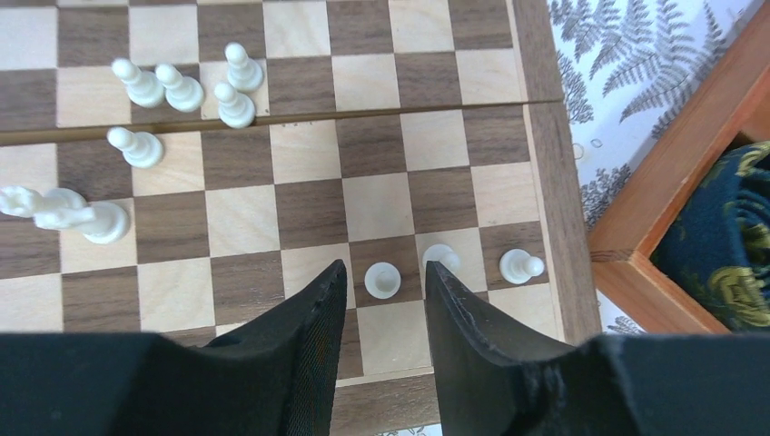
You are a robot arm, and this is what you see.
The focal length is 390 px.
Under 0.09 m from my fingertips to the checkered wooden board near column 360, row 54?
no
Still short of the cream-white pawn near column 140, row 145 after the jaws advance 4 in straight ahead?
no
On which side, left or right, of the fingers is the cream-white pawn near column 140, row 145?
Pretty sure it's left.
